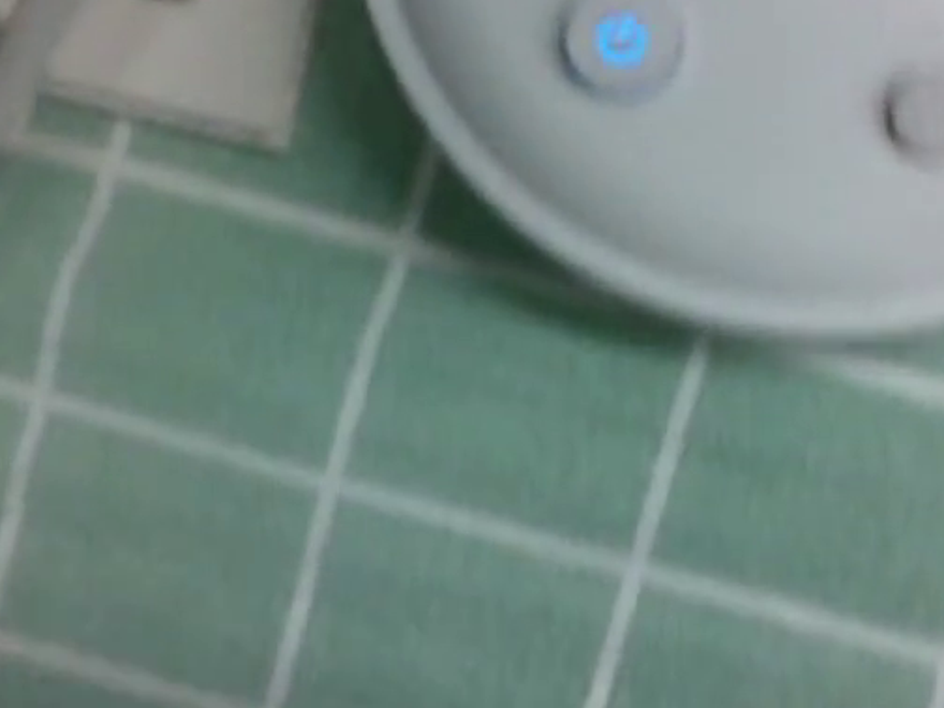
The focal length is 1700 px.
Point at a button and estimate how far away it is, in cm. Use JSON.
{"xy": [620, 38], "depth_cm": 22.5}
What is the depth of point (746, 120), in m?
0.225
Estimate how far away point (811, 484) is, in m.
0.254
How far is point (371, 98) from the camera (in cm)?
26.0
